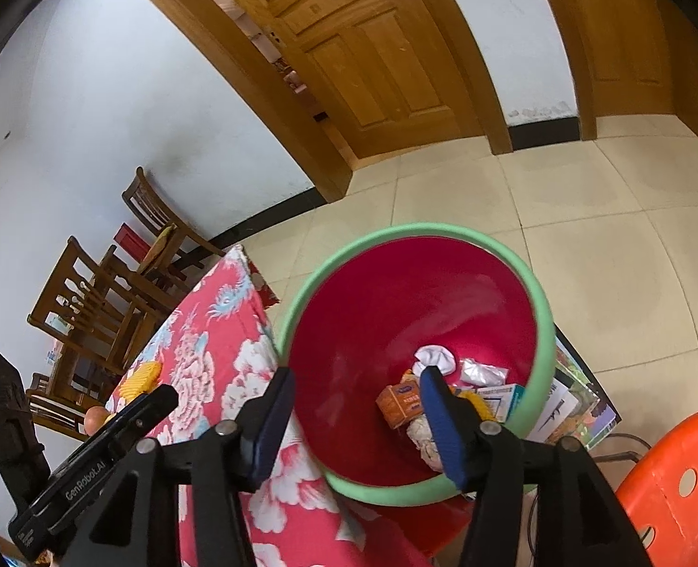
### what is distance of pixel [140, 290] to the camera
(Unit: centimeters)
122.7 cm

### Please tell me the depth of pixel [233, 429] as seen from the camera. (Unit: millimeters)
73 mm

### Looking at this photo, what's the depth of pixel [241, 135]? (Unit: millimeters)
1246 mm

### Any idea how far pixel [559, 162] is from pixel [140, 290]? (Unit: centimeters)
203.0 cm

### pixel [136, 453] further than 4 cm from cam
yes

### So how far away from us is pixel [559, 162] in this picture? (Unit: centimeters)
85.9 cm

